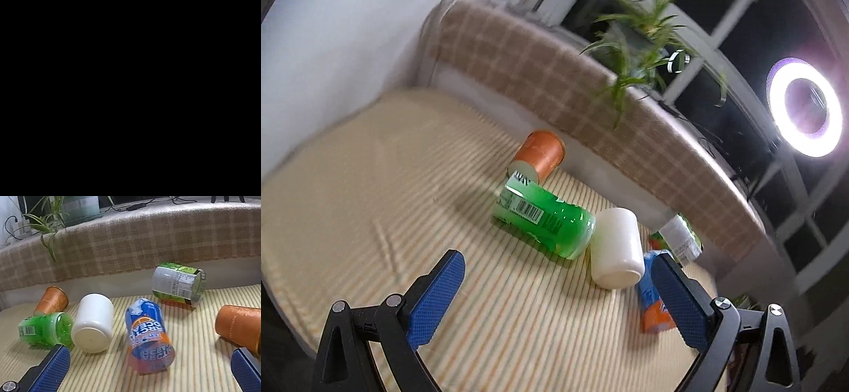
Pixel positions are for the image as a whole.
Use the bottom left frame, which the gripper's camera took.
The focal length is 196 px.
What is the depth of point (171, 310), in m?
0.435
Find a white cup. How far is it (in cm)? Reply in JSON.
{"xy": [93, 322], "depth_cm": 31.1}
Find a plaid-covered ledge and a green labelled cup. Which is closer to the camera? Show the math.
Plaid-covered ledge: at (147, 240), depth ≈ 46.4 cm
Green labelled cup: at (178, 284), depth ≈ 40.2 cm
Compare the depths: 40.2 < 46.4
Answer: green labelled cup
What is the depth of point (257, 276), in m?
0.483
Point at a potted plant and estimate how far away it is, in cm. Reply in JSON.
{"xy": [77, 202], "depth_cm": 54.7}
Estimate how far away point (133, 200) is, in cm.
113.9
